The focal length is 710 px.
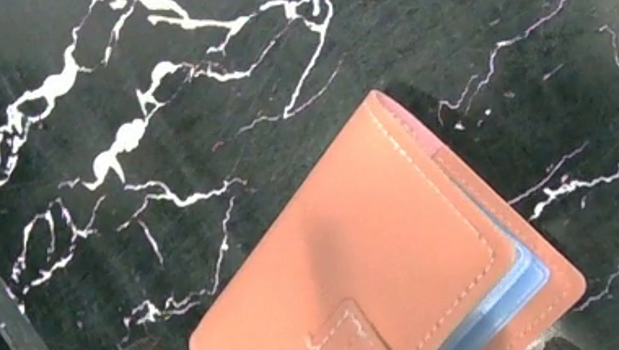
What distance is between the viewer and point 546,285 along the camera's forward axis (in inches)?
7.05

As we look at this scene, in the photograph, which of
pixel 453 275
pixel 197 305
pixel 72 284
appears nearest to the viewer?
pixel 453 275

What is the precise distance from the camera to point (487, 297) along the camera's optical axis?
16.3 centimetres

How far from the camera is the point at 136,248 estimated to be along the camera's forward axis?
261 millimetres

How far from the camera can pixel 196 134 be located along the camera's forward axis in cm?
24.5

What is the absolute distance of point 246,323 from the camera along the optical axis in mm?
215

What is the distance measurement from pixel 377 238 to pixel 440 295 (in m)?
0.025

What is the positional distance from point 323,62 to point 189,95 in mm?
50

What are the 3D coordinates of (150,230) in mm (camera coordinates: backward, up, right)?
(-257, -20, -56)

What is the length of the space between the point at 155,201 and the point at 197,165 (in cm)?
2.2

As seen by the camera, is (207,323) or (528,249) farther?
(207,323)

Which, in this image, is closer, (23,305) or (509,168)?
(509,168)

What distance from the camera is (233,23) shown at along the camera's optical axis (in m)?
0.234

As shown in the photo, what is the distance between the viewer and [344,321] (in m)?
0.186

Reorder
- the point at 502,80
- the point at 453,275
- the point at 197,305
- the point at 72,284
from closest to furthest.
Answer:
the point at 453,275, the point at 502,80, the point at 197,305, the point at 72,284

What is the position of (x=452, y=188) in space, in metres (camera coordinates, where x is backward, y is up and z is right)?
(-0.173, -0.003, 0.035)

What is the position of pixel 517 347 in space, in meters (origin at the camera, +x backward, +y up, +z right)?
(-0.190, -0.048, 0.058)

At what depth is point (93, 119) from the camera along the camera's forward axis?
0.857 feet

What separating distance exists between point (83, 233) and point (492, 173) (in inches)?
6.06

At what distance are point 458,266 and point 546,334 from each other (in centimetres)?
5.5

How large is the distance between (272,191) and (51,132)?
0.303 feet

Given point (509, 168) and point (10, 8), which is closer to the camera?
point (509, 168)

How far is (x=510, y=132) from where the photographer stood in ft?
0.661
